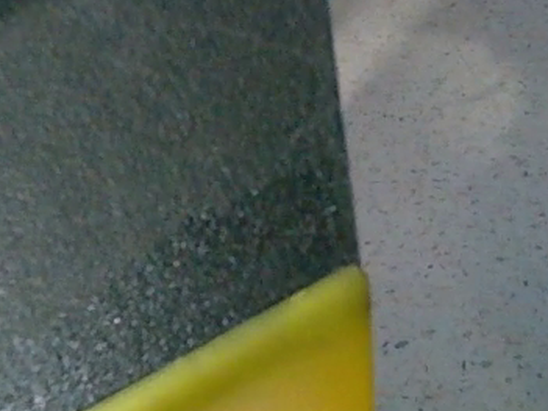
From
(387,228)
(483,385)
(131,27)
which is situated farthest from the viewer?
(387,228)

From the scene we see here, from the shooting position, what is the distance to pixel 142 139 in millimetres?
48

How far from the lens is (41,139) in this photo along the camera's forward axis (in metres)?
0.046

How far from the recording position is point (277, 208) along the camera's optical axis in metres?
0.050

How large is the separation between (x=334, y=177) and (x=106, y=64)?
0.063 ft

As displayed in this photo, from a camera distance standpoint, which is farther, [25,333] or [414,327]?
[414,327]

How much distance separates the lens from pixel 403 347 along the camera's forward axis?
0.757 feet

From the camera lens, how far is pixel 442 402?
8.11 inches

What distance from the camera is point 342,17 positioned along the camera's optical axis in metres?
0.506

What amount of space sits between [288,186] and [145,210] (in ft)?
0.038

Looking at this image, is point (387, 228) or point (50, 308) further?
point (387, 228)

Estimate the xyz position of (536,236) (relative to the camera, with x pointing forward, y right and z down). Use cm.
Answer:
(24.6, 10.8, 1.3)

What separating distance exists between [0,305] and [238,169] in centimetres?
2.2

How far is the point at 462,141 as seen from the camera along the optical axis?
1.038 ft

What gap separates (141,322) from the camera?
2.00 inches

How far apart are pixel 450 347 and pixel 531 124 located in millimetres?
139

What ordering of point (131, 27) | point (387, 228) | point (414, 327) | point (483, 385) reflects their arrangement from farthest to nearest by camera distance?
point (387, 228) → point (414, 327) → point (483, 385) → point (131, 27)

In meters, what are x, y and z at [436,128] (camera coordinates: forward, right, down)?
(0.334, 0.089, -0.041)

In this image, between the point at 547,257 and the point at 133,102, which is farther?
the point at 547,257

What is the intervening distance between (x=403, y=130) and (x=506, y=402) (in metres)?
0.184

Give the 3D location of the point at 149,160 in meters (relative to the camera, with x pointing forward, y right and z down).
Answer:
(0.048, -0.010, -0.003)

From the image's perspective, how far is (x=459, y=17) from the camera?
0.424 meters
